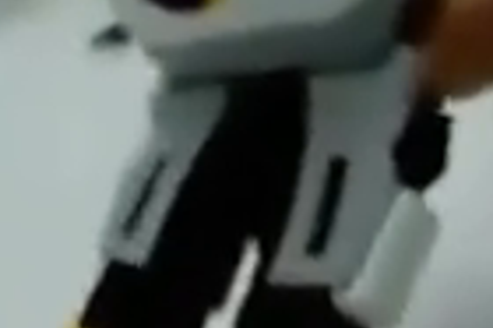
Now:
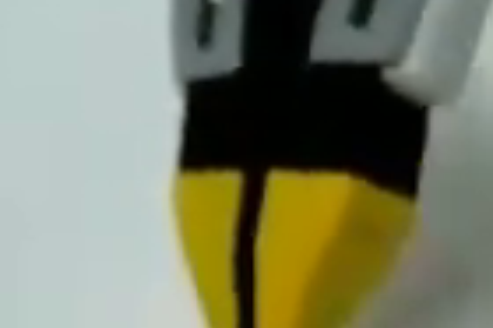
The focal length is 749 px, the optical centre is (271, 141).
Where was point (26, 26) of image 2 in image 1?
[53, 240]
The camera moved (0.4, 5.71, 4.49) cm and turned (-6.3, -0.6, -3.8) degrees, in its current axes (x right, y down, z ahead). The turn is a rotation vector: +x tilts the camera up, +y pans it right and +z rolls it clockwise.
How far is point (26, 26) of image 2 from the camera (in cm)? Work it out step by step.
Match in image 1: (53, 240)
Lens distortion: too large to triangulate
Depth ~ 34.3 cm
